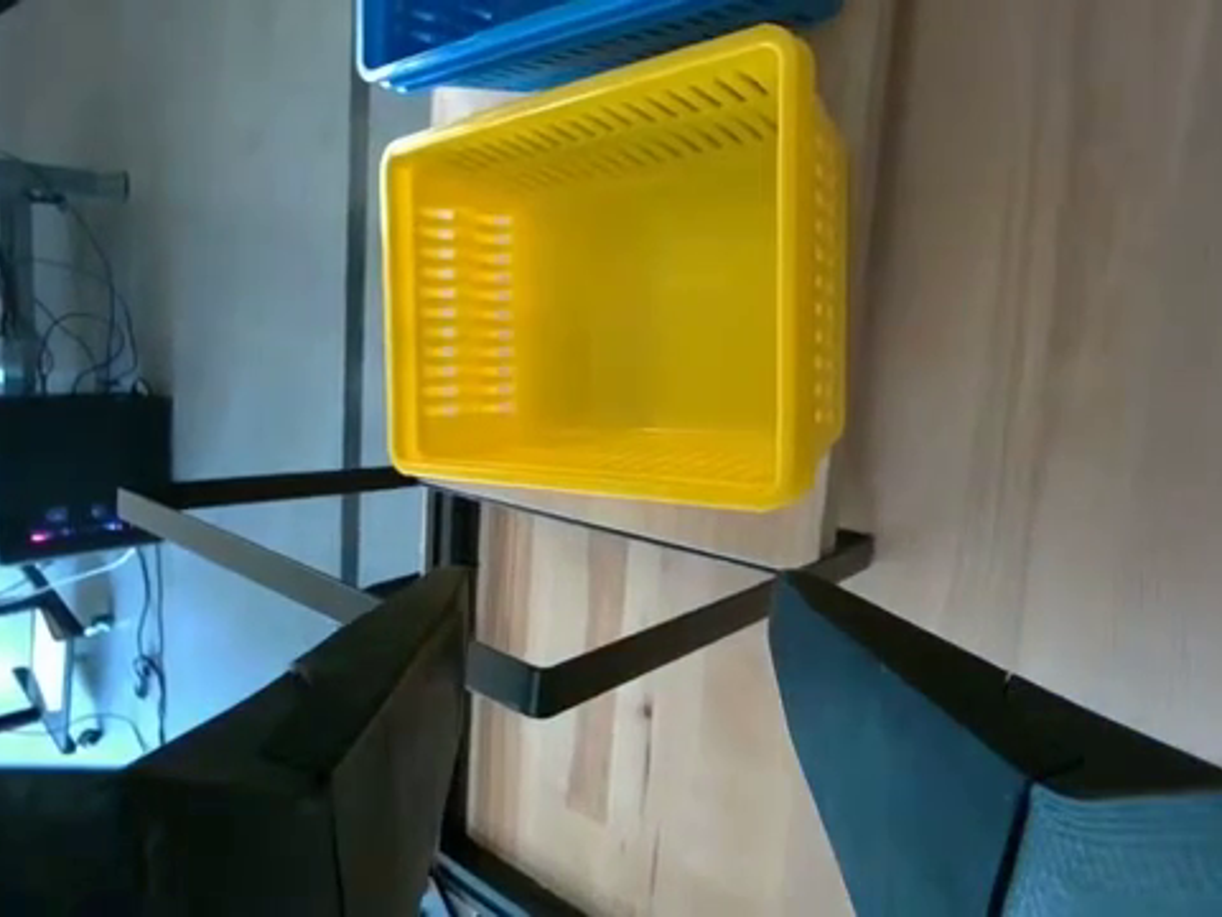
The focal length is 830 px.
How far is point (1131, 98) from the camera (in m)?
0.234
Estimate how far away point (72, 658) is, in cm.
312.5
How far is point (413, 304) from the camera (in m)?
0.294
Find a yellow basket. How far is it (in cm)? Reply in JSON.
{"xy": [614, 215], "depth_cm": 30.7}
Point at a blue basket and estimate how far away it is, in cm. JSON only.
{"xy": [523, 47], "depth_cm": 26.2}
